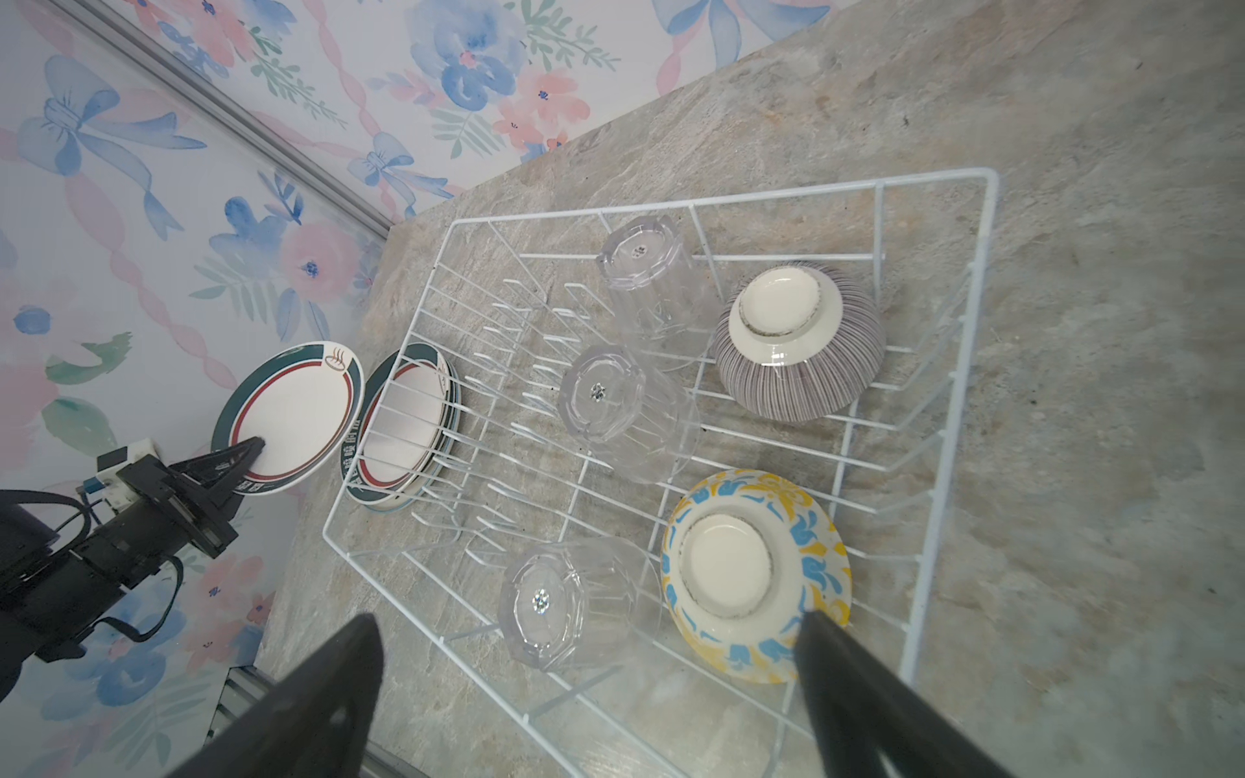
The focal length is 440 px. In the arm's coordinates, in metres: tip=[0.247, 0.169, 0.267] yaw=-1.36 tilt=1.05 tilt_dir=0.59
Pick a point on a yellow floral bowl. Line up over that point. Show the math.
Yellow floral bowl: at (754, 555)
Going straight down, the gripper lands at: (767, 629)
Error right in the image ≈ 0.001 m
Error up in the image ≈ 0.035 m
Image right, in the arm's axes = (cos(yaw), sin(yaw)) = (cos(-1.36), sin(-1.36)) = (0.209, -0.978)
Image up, in the arm's axes = (-sin(yaw), cos(yaw)) = (0.978, 0.209)
Move = error right × image right + error up × image up = 0.001 × (0.209, -0.978) + 0.035 × (0.978, 0.209) = (0.034, 0.006) m
New position = tip + move = (0.247, 0.169) + (0.034, 0.006) = (0.281, 0.175) m
Length of the move = √(0.034² + 0.006²) = 0.035 m
Lined up already (within 0.02 m)? 0.035 ≥ 0.02, so no
